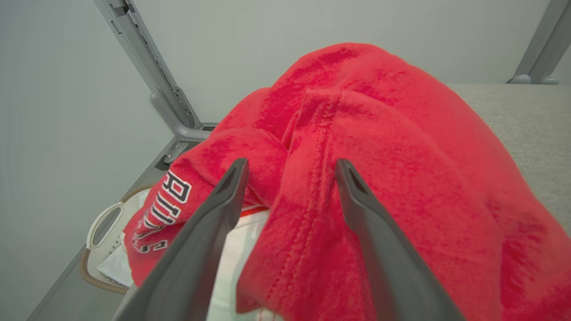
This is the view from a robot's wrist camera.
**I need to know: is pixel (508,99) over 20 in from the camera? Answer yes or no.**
no

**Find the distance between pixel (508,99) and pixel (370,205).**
about 11.0 in

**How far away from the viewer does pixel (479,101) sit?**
about 9.3 in

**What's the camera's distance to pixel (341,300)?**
about 3.2 in

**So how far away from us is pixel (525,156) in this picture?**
about 6.8 in

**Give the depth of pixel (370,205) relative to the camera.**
about 3.0 in

